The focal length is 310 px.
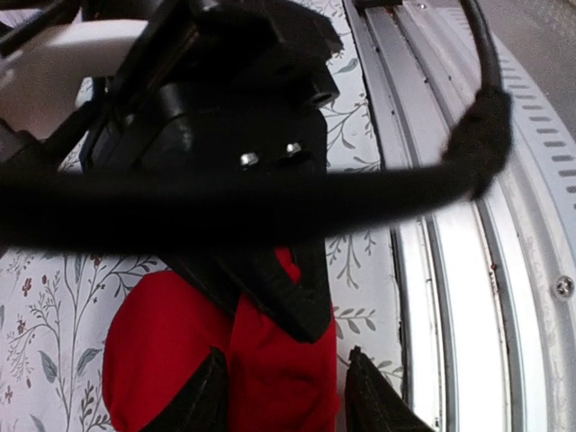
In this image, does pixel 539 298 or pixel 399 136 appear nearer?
pixel 539 298

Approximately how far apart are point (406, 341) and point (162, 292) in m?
0.11

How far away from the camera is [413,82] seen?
0.19 metres

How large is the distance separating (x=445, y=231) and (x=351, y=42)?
7.38 inches

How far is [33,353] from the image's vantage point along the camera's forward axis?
0.15 meters

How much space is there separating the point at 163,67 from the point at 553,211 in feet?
0.57

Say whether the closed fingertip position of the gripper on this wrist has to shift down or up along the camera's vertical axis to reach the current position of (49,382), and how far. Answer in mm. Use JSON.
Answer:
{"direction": "down", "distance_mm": 60}

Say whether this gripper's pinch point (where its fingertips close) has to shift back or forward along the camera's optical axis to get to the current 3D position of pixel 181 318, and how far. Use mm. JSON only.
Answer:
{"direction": "forward", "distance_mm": 26}

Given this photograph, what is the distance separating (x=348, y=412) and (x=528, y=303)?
8.8 cm

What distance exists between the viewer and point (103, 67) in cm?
6.6

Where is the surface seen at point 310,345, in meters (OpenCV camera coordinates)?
(0.008, 0.043, 0.093)

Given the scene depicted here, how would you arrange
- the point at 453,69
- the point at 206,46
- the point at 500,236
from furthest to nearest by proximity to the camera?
the point at 453,69
the point at 500,236
the point at 206,46

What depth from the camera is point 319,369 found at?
3.54 inches

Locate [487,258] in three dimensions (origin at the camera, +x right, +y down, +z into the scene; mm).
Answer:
(90, 21, 116)

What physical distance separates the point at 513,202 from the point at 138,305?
0.614 feet

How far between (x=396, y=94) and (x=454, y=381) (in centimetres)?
16.9

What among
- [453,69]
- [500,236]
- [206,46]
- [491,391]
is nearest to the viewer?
[206,46]

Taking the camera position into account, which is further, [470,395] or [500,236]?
[500,236]

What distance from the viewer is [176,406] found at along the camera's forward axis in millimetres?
61

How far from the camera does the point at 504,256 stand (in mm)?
113

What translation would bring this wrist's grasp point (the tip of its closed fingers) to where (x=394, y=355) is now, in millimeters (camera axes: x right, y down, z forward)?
(43, 5, 14)

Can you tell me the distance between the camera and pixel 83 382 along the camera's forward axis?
134mm

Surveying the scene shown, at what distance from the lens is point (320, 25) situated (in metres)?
0.08

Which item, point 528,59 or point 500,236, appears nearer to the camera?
point 500,236

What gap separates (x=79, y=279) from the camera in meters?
0.17

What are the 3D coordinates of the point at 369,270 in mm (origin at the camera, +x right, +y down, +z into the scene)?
(37, 26, 130)

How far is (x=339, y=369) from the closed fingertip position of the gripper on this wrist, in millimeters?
30
